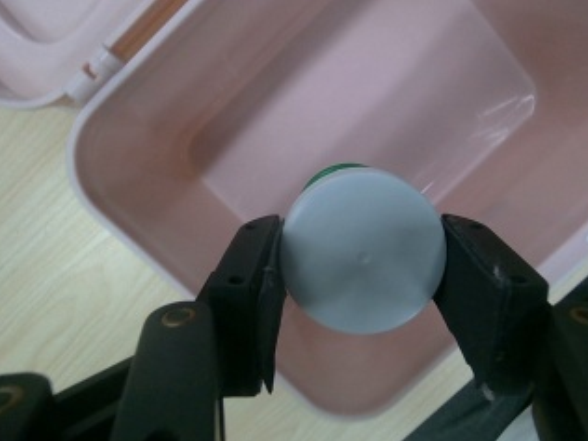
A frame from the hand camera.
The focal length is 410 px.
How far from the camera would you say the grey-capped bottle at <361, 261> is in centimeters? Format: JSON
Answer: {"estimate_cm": 9.5}
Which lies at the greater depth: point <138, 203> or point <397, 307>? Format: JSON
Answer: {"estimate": "point <138, 203>"}
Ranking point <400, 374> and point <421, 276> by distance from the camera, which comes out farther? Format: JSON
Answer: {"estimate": "point <400, 374>"}
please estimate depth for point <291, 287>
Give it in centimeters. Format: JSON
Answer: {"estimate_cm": 9.8}
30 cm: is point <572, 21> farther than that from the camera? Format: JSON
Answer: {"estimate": false}
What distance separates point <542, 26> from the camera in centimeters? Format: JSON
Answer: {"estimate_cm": 21.9}
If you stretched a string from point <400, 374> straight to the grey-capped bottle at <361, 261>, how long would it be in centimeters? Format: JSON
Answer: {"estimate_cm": 9.2}
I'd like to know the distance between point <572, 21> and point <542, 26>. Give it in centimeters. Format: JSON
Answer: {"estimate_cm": 2.1}
